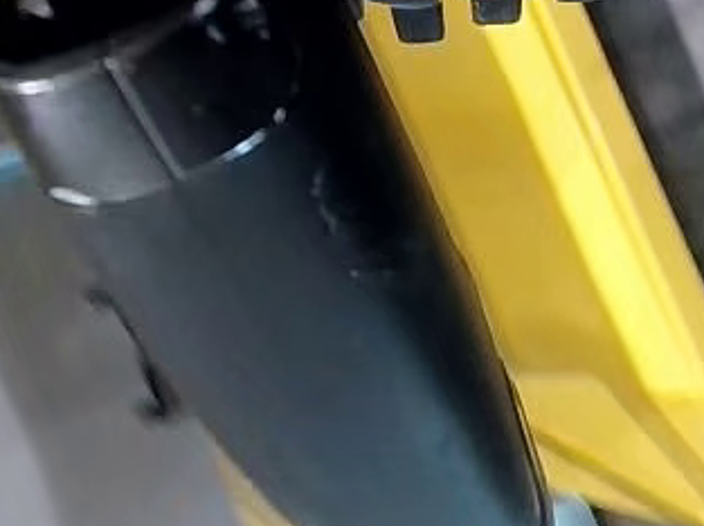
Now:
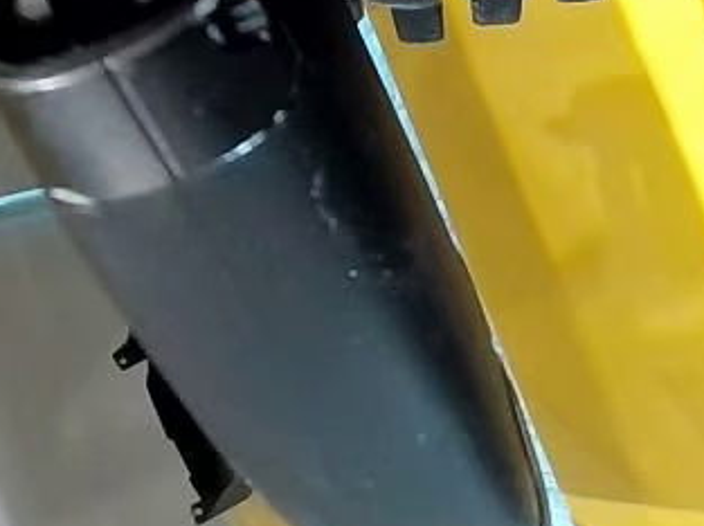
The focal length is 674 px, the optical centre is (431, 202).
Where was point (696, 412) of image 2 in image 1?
[547, 303]
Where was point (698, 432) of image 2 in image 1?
[550, 319]
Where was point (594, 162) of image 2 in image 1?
[464, 104]
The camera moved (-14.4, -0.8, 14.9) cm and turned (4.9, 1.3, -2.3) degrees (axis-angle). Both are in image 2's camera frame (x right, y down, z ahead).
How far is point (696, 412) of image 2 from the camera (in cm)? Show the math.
Same point in image 1: (547, 303)
Lens distortion: small
Without the rotation = (547, 303) rotated by (-4.9, -1.3, 2.3) degrees = (528, 367)
Parallax in x = 528 - 696 = -168 px
Pixels from centre = 528 - 431 = 97 px
Depth = (focal length · move right - pixels from centre · move ahead) / parallax = (674 · (-14.4) - 97 · 14.9) / (-168) = (-9705.6 - 1445.3) / (-168) = -11150.9 / (-168) = 66.4 cm
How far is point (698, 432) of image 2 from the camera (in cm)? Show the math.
Same point in image 1: (550, 319)
Lens distortion: small
Without the rotation = (550, 319) rotated by (-4.9, -1.3, 2.3) degrees = (530, 383)
Parallax in x = 530 - 698 = -168 px
Pixels from centre = 530 - 431 = 99 px
Depth = (focal length · move right - pixels from centre · move ahead) / parallax = (674 · (-14.4) - 99 · 14.9) / (-168) = (-9705.6 - 1475.1) / (-168) = -11180.7 / (-168) = 66.6 cm
